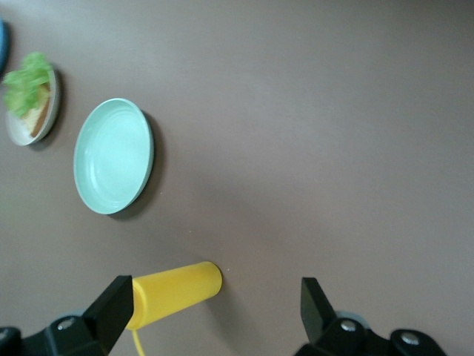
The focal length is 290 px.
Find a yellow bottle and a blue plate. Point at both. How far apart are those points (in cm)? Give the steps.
Yellow bottle: at (164, 293), depth ≈ 28.9 cm
Blue plate: at (114, 144), depth ≈ 51.3 cm
Difference in the image plane ≈ 23.1 cm
Depth difference = 51.3 - 28.9 = 22.4 cm
Straight-line distance = sqrt(difference in the image plane^2 + depth difference^2) = sqrt(23.1^2 + 22.4^2) = 32.2 cm
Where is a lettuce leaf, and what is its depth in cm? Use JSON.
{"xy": [22, 96], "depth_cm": 63.6}
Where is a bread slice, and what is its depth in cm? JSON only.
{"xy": [33, 119], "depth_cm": 63.7}
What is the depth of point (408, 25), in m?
0.30
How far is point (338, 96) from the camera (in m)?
0.33
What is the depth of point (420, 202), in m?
0.28
